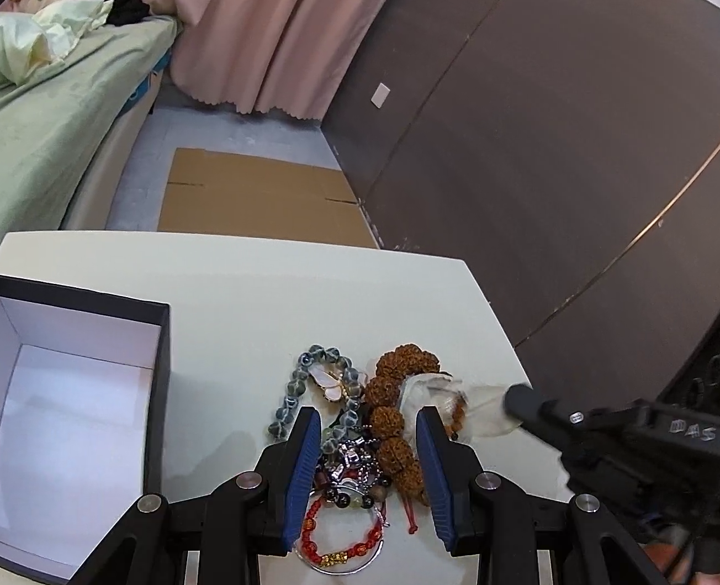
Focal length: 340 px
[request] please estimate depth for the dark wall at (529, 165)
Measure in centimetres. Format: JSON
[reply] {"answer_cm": 63.2}
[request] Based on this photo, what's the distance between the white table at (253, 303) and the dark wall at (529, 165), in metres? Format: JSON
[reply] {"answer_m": 0.665}
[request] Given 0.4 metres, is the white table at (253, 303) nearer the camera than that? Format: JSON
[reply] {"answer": true}
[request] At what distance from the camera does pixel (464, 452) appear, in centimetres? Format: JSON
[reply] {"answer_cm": 8.5}
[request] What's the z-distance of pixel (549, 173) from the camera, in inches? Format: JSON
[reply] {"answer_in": 23.2}
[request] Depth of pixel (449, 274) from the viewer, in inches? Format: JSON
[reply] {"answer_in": 13.0}
